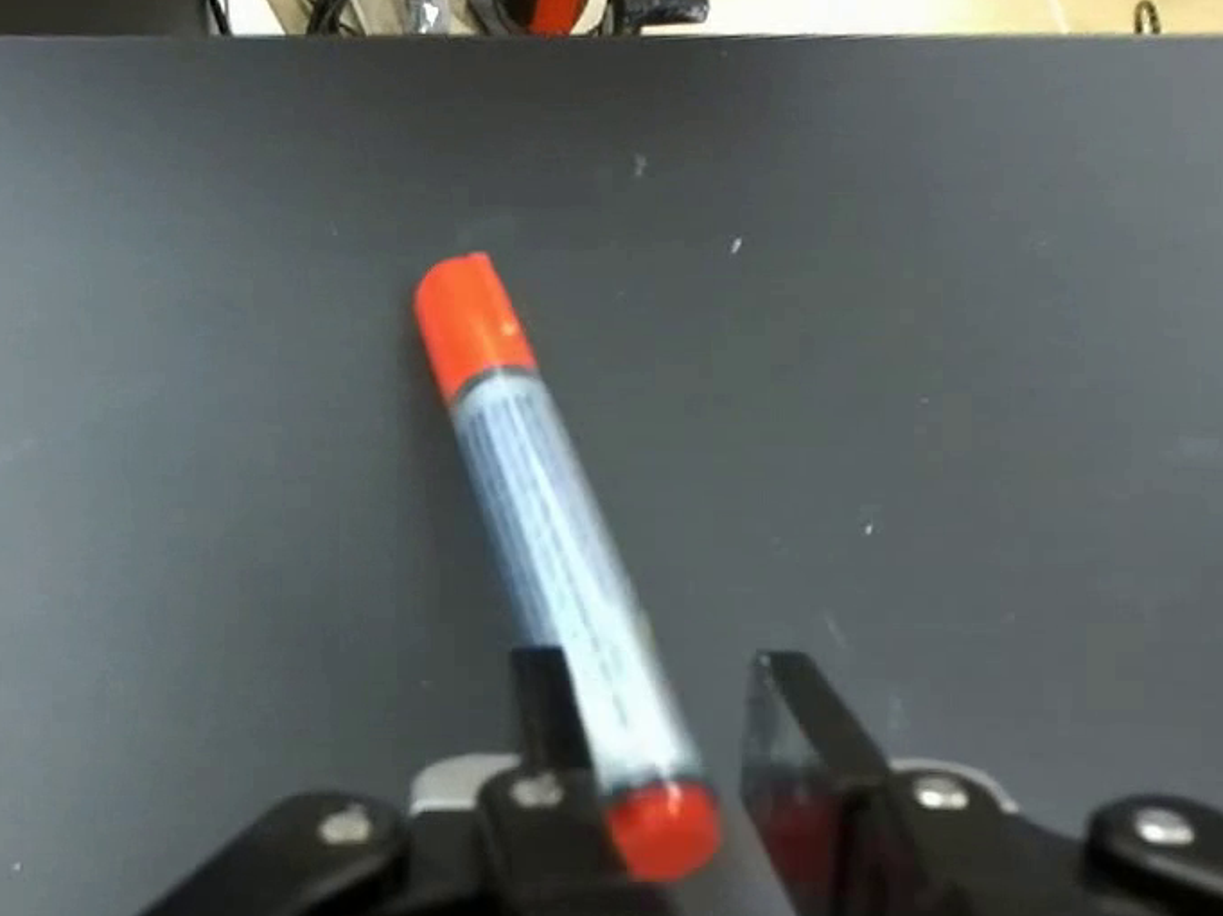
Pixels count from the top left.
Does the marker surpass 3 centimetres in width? Nope.
